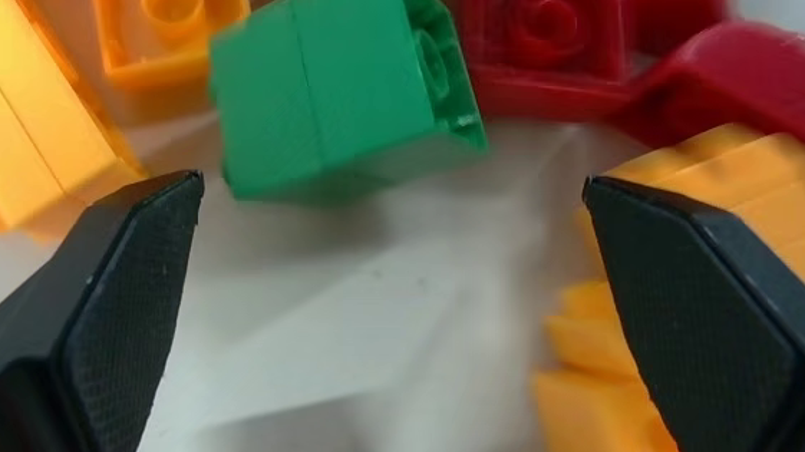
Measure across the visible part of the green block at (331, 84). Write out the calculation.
Physical span ≈ 4.6 cm
Opposite edges: (220, 122), (459, 42)
Span in the image = √((459 - 220)² + (122 - 42)²) = 252 px
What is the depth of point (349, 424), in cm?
11.0
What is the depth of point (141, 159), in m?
0.117
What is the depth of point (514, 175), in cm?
12.6
